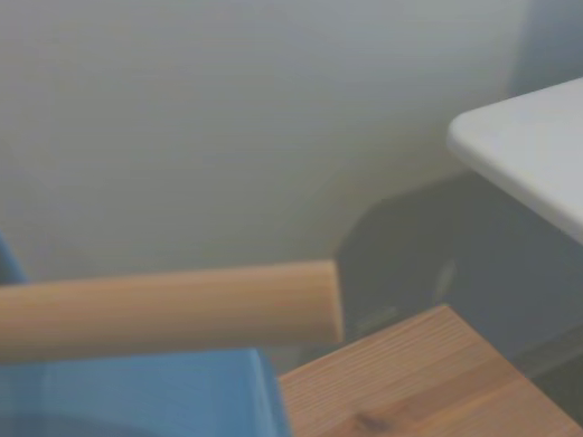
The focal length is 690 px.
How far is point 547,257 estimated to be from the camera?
3.692 feet

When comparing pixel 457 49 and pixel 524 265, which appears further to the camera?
pixel 524 265

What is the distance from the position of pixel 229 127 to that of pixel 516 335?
2.630 feet

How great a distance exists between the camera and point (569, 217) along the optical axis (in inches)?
22.49

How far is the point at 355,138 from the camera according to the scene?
2.421ft

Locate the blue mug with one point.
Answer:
(96, 418)

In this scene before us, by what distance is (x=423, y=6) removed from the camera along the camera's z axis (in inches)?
26.86

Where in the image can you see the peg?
(141,312)

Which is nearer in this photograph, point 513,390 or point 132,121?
point 513,390

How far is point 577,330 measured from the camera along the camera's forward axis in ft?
4.445

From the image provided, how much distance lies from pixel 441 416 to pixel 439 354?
0.050 metres

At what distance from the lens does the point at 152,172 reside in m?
0.627

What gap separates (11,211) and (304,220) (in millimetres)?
319

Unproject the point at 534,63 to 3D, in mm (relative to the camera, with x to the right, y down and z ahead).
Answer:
(285, -183, 824)

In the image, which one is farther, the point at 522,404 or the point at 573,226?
the point at 573,226

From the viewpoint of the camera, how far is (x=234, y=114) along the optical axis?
637mm

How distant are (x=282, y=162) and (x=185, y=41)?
7.11 inches

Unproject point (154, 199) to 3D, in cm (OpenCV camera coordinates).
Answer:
(-12.9, -1.8, 64.5)

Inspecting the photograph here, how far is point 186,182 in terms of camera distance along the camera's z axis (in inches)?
25.74
